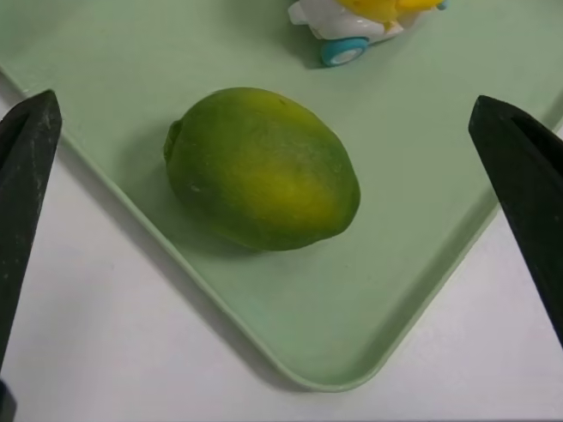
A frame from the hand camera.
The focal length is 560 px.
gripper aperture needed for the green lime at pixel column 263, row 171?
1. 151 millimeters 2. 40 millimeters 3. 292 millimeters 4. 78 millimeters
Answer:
4.
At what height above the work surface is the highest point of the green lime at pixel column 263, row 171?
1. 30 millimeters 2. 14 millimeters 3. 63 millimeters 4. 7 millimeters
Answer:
3.
